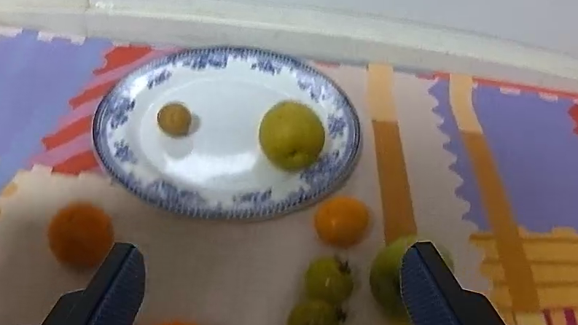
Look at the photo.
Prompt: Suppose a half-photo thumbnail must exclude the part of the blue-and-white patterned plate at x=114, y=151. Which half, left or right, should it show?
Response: right

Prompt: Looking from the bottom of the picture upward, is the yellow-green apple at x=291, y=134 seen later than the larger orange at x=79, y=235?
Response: yes

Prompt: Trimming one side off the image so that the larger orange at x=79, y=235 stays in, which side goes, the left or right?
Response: right

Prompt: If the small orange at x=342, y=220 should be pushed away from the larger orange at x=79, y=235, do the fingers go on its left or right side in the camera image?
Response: left

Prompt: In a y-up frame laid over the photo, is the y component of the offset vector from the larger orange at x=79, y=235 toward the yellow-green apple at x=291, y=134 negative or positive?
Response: positive

